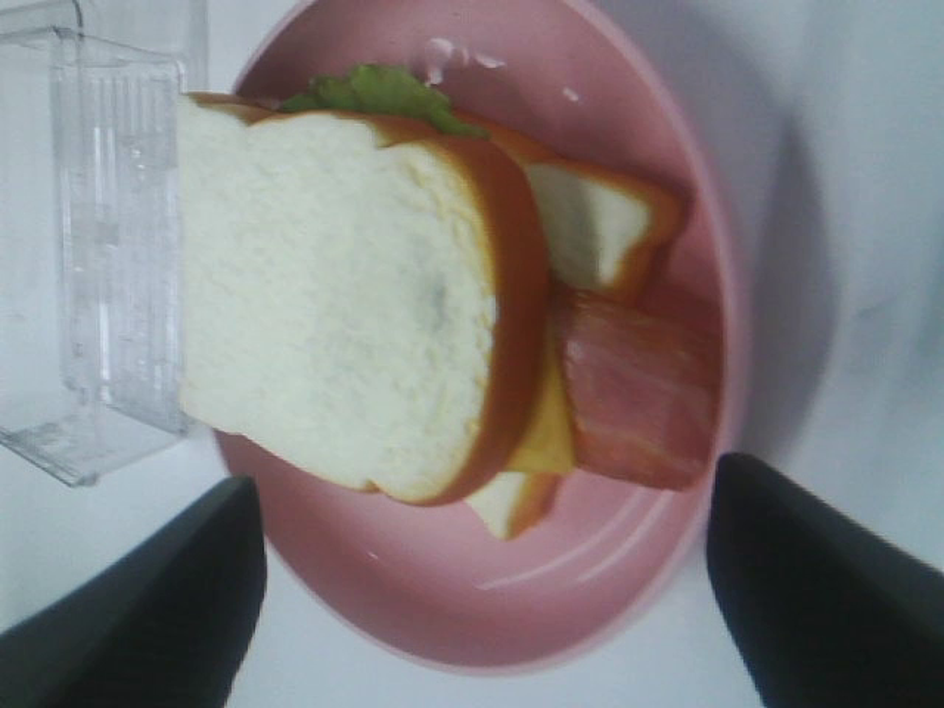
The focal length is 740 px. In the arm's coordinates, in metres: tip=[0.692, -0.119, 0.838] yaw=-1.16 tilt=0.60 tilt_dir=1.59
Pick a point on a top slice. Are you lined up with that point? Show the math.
Top slice: pixel (347, 303)
Spot straight below the gripper: (616, 423)
Offset right in the image ≈ -0.066 m
Offset up in the image ≈ 0.027 m
Image right, in the arm's axes = (cos(yaw), sin(yaw)) = (cos(-1.16), sin(-1.16)) = (0.399, -0.917)
Image up, in the arm's axes = (-sin(yaw), cos(yaw)) = (0.917, 0.399)
Move = offset right × image right + offset up × image up = -0.066 × (0.399, -0.917) + 0.027 × (0.917, 0.399) = (-0.002, 0.071) m
Target = tip + move = (0.692, -0.119) + (-0.002, 0.071) = (0.690, -0.048) m
Distance to move = √((-0.002)² + 0.071²) = 0.071 m
Lined up (within 0.02 m)? 0.071 ≥ 0.02, so no
